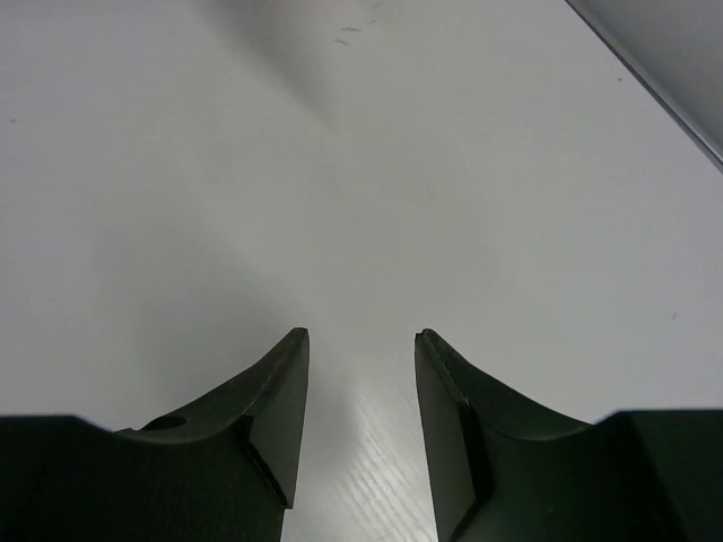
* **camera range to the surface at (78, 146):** 32 cm
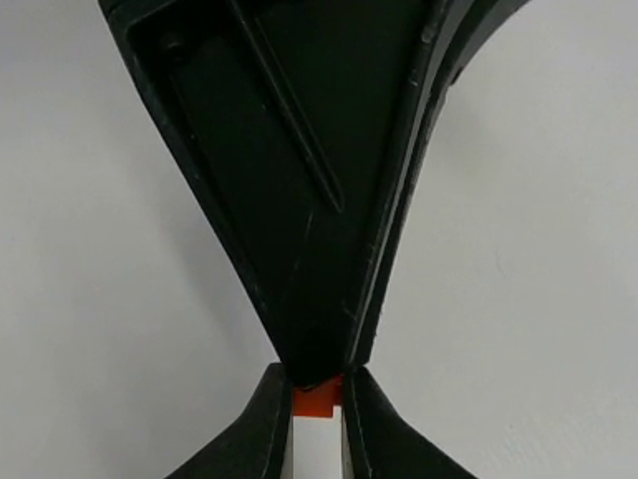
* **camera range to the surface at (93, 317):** 31 cm
